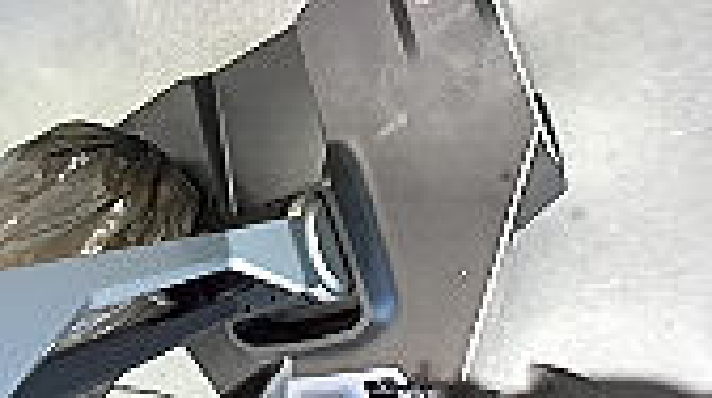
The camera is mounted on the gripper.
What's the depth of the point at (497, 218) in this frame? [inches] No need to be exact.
15 in
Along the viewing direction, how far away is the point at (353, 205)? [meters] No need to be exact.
0.43 m
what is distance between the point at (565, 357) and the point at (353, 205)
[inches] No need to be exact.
20 in
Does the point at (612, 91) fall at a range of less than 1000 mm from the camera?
yes
